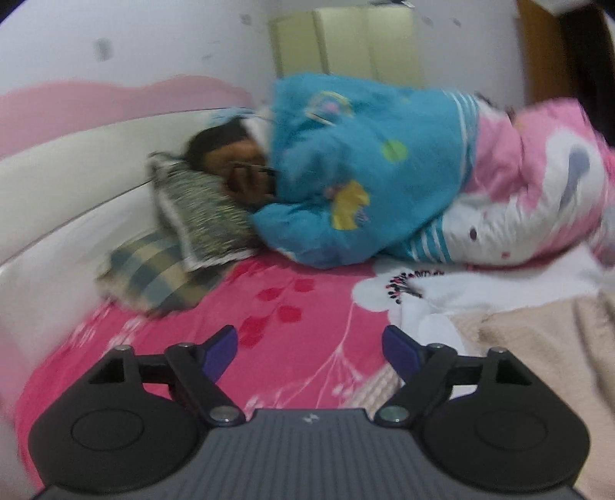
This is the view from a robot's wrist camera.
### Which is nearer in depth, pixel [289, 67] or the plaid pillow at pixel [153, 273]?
The plaid pillow at pixel [153, 273] is closest.

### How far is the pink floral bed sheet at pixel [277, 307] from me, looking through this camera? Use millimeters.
505 millimeters from the camera.

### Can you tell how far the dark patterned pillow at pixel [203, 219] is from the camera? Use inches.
Around 23.5 inches.

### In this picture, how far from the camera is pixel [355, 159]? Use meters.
About 0.493 meters from the camera.

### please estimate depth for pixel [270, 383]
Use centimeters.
Close to 35.6 centimeters.

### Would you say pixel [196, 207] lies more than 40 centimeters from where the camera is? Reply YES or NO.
YES.

